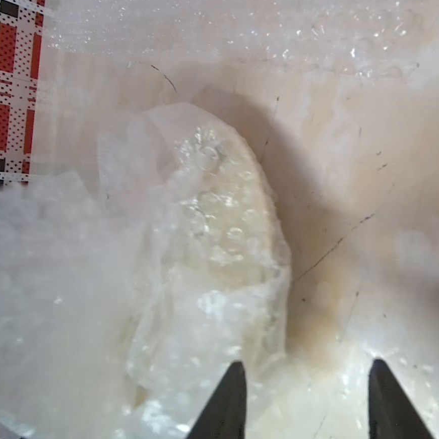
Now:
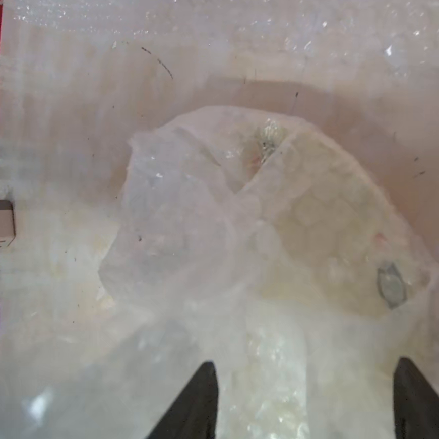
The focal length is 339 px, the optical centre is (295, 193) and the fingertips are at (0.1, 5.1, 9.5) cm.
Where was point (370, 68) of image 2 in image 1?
[339, 70]
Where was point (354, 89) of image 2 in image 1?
[326, 91]
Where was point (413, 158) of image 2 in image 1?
[376, 152]
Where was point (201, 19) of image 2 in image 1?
[197, 36]
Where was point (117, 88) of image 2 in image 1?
[131, 103]
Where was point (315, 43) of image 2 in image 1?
[291, 50]
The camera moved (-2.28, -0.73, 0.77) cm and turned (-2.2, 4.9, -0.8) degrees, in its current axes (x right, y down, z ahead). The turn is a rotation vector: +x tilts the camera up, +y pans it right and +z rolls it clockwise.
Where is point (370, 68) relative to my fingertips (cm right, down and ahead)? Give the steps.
Match in image 1: (339, 70)
Lens distortion: small
Corrected for the turn = (339, 70) rotated by (2.2, -4.9, 0.8) degrees = (312, 56)
Disparity in x = 312 - 370 = -58 px
Pixels from centre = 312 - 295 = 17 px
Depth = (focal length * move right - pixels from centre * move ahead) / disparity = (339 * (-2.28) - 17 * 0.77) / (-58) = (-772.92 - 13.09) / (-58) = -786.01 / (-58) = 13.6 cm
Right of the camera: about 3.0 cm
Down from the camera: about -4.7 cm
Offset = (right, down, depth) - fingertips = (3.0, -4.7, 13.6) - (0.1, 5.1, 9.5) = (2.9, -9.8, 4.1) cm
Between the fingers? no
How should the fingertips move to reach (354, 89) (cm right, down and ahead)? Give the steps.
Match in image 1: (326, 91)
Lens distortion: small
Corrected for the turn = (326, 91) rotated by (2.2, -4.9, 0.8) degrees = (299, 77)
Disparity in x = 299 - 354 = -55 px
Pixels from centre = 299 - 295 = 4 px
Depth = (focal length * move right - pixels from centre * move ahead) / disparity = (339 * (-2.28) - 4 * 0.77) / (-55) = (-772.92 - 3.08) / (-55) = -776 / (-55) = 14.1 cm
Right of the camera: about 2.4 cm
Down from the camera: about -4.0 cm
Offset = (right, down, depth) - fingertips = (2.4, -4.0, 14.1) - (0.1, 5.1, 9.5) = (2.3, -9.1, 4.6) cm
Between the fingers? no
